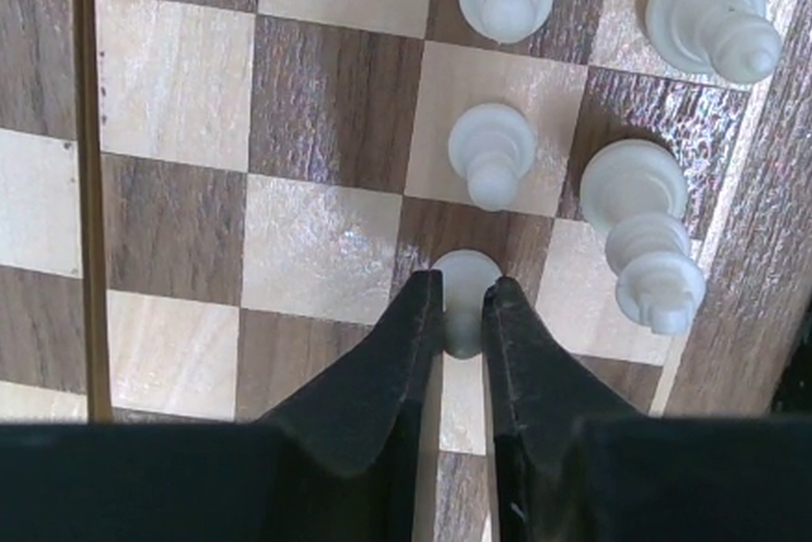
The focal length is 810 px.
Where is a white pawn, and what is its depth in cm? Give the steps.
Pixel: (494, 134)
Edge pixels: (468, 192), (512, 109)
Span in the image = sqrt((512 - 468)^2 + (192 - 109)^2) = 94 px
Physical span: about 1.7 cm
Distance = focal length * physical span / span in the image = 810 * 1.7 / 94 = 14.6 cm
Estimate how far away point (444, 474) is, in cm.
18.3
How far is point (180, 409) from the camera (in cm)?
17.6
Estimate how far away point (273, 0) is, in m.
0.139
